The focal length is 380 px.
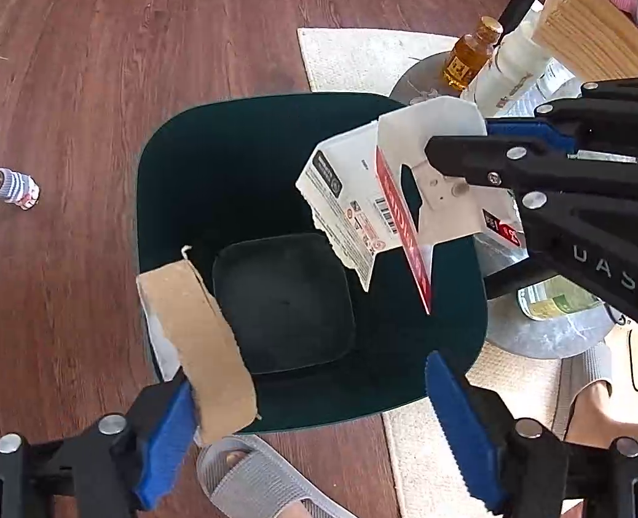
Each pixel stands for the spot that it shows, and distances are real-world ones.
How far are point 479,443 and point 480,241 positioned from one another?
0.39m

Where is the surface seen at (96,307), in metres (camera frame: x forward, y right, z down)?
(0.457, -0.309, 0.069)

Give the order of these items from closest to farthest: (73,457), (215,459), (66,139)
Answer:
1. (73,457)
2. (215,459)
3. (66,139)

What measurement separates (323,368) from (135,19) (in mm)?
739

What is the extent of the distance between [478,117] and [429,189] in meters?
0.04

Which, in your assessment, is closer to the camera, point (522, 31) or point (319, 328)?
point (522, 31)

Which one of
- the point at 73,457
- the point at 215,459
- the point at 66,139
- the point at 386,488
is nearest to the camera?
the point at 73,457

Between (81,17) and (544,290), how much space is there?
3.186 ft

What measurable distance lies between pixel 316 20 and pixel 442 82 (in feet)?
1.09

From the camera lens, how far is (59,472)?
0.06 m

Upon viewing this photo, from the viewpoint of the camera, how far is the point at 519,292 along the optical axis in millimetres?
401

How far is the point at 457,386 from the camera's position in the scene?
0.09m

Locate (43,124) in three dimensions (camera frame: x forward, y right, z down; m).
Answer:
(0.506, -0.488, -0.236)

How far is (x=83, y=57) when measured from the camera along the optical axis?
550 millimetres

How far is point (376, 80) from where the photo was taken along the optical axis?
618 mm

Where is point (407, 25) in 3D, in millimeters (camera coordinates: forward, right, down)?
(681, 191, -498)

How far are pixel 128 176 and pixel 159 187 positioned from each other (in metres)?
0.32

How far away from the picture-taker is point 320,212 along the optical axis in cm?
18.4

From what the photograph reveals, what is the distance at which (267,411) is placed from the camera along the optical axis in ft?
0.83

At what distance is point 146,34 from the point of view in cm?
58.2

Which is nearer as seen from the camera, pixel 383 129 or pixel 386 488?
pixel 383 129

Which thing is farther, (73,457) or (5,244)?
(5,244)

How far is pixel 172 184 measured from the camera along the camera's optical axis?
27.8 cm
